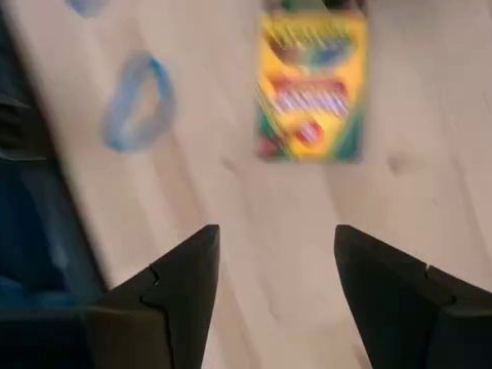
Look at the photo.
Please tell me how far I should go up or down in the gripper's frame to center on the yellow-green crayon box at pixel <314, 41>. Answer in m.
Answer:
0.066 m up.
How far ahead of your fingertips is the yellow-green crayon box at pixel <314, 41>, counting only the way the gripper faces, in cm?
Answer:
15.5 cm.
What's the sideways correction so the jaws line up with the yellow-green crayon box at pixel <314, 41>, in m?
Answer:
0.034 m to the right.
